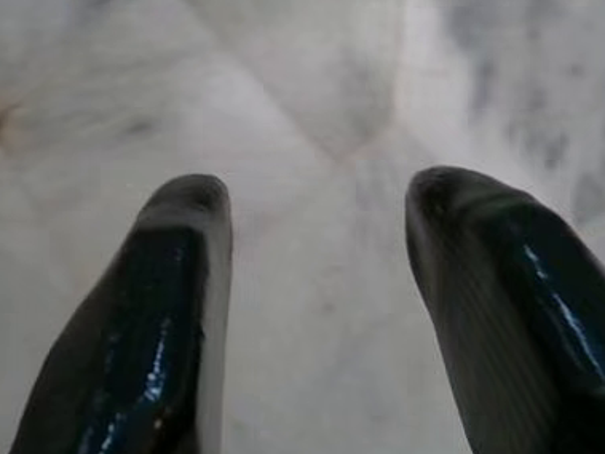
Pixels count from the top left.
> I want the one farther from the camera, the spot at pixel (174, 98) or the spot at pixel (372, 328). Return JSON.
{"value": "spot at pixel (174, 98)"}
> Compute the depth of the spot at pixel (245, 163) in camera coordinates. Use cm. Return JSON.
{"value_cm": 79.7}
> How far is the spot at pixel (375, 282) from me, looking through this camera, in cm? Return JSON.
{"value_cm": 72.8}
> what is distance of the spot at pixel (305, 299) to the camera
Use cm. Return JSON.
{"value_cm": 73.9}
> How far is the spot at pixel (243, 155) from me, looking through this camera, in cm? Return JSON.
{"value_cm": 80.1}
